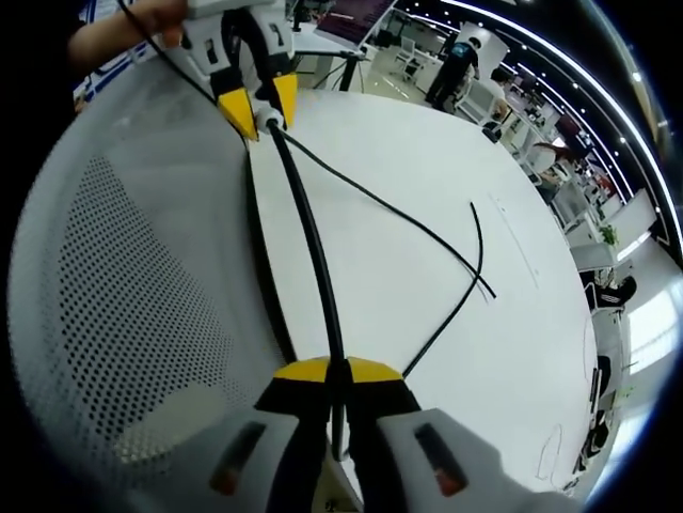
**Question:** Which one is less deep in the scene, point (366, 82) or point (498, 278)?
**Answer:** point (498, 278)

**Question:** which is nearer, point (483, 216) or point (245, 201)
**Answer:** point (245, 201)

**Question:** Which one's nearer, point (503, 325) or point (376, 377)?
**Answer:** point (376, 377)

